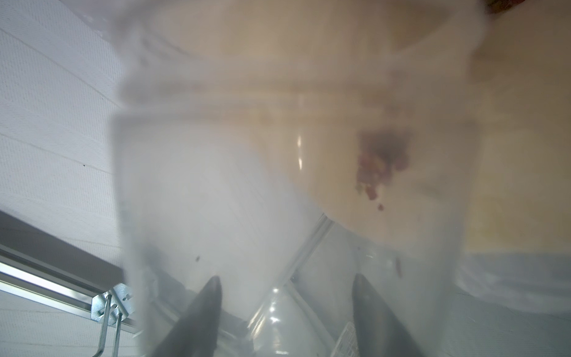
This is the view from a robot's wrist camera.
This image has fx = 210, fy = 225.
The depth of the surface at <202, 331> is 0.077 meters.
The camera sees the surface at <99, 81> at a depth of 0.307 meters.
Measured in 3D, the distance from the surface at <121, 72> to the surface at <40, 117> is 0.118 meters.
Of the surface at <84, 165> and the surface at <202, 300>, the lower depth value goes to the surface at <202, 300>.
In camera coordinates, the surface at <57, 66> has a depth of 0.281 meters.
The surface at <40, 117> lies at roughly 0.282 meters from the camera.
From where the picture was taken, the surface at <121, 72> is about 0.317 meters away.
